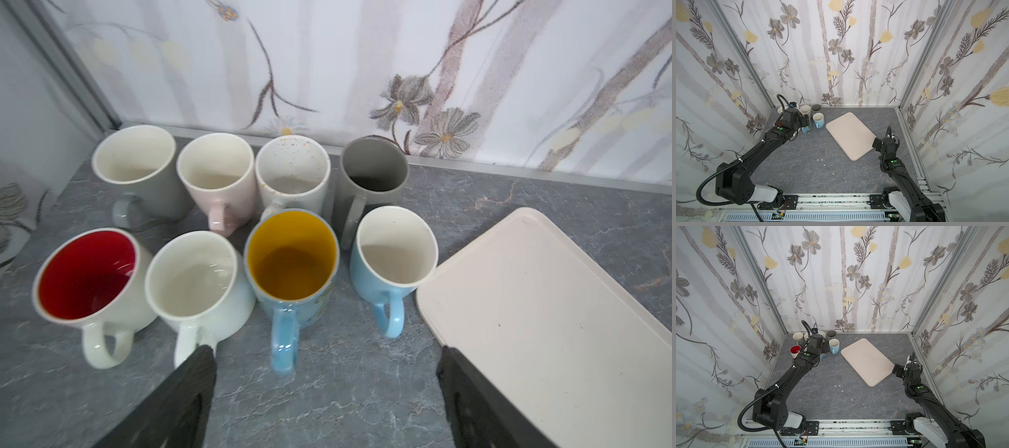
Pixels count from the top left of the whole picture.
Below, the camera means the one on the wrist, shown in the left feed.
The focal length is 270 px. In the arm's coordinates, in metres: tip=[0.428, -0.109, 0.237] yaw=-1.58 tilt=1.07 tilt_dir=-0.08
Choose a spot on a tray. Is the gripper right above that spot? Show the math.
Tray: at (558, 322)
Spot straight below the gripper: (300, 385)
Error right in the picture ≈ 0.325 m
Error up in the picture ≈ 0.065 m
Picture right, in the arm's axes = (cos(yaw), sin(yaw)) = (cos(-1.58), sin(-1.58)) = (-0.009, -1.000)
Picture up, in the arm's axes = (-sin(yaw), cos(yaw)) = (1.000, -0.009)
Move = error right × picture right + error up × picture up = 0.325 × (-0.009, -1.000) + 0.065 × (1.000, -0.009) = (0.062, -0.326) m
New position = tip + move = (0.428, -0.109) + (0.062, -0.326) = (0.490, -0.435) m
Length of the move = √(0.062² + (-0.326)²) = 0.332 m
Lined up (within 0.02 m)? 0.332 ≥ 0.02, so no
